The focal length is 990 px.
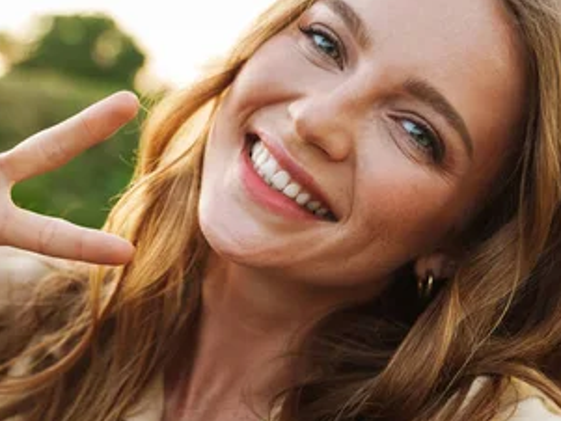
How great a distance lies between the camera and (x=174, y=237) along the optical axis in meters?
2.37

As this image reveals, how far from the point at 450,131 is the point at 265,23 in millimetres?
512

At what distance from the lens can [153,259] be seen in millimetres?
2337

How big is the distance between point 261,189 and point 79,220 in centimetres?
532

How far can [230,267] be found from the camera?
231 cm

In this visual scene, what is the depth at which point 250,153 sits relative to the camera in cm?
211

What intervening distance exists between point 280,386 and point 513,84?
0.84 metres

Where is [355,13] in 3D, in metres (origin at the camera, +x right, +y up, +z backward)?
(0.15, 0.41, -2.10)

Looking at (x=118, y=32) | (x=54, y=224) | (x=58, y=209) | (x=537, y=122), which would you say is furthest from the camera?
(x=118, y=32)

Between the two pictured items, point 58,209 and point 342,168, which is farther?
point 58,209

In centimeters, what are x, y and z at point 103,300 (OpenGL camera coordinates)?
(-40, -21, -224)

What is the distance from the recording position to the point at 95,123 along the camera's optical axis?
75.2 inches

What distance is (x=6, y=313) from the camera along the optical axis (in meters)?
2.24

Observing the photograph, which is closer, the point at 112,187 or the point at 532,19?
the point at 532,19

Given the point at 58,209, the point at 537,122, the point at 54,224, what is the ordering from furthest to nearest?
the point at 58,209
the point at 537,122
the point at 54,224

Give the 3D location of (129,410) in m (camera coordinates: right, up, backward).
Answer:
(-0.32, -0.43, -2.10)

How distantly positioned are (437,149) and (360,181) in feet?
0.65

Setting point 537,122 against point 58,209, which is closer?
point 537,122

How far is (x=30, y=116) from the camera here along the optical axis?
30.7ft

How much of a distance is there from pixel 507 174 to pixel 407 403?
0.61 m

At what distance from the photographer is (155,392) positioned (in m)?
2.15

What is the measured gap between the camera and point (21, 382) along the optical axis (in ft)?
6.94

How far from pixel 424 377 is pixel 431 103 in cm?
56
